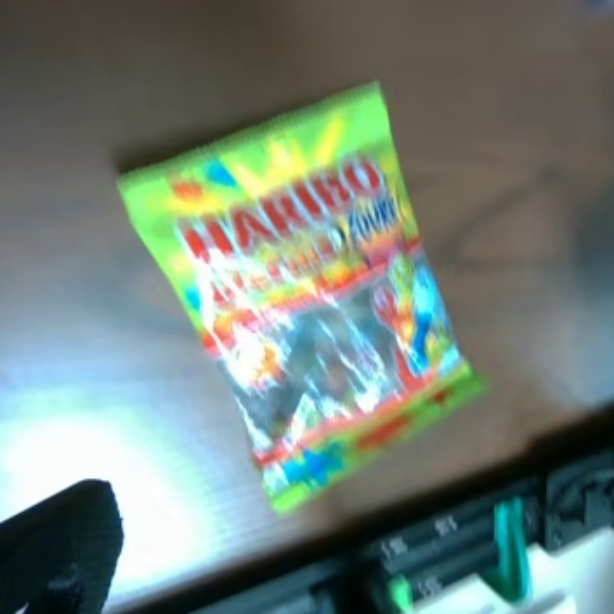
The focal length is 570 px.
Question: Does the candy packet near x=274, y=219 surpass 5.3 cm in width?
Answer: yes

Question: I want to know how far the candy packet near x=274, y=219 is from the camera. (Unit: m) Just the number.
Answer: 0.272

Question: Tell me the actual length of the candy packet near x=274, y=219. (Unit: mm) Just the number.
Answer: 190

